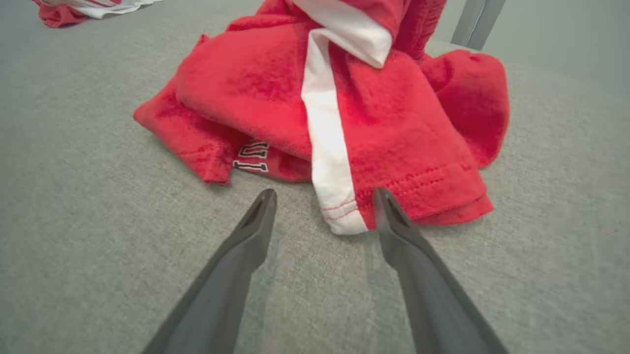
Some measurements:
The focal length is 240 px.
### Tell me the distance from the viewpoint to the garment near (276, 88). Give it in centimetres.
12.4 centimetres

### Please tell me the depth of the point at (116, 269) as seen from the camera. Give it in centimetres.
11.4 centimetres

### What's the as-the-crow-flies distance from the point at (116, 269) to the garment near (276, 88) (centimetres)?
11.8 centimetres

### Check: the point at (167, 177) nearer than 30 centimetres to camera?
Yes

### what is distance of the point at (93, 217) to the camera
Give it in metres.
0.129 metres

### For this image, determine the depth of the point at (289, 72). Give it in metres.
0.126 metres

